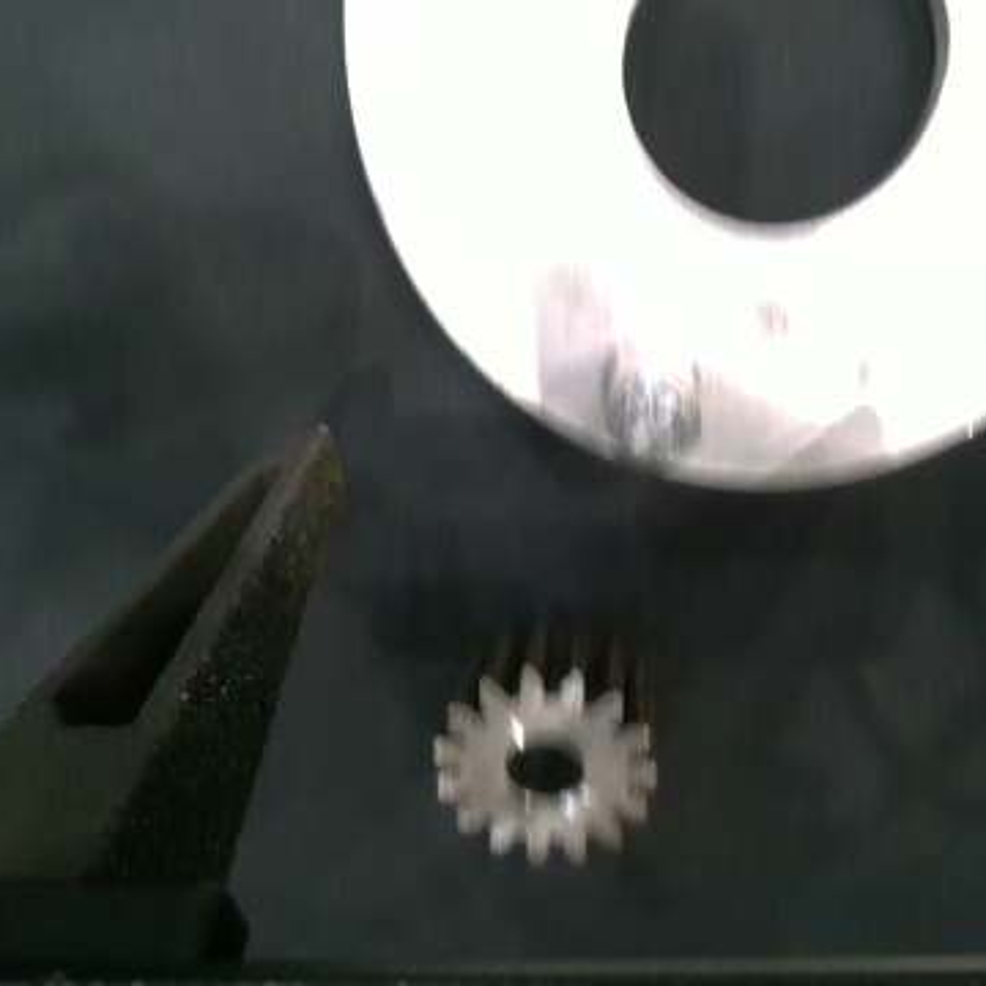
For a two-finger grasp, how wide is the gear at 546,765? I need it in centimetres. About 4.1 centimetres
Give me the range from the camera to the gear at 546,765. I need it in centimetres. About 17.3 centimetres
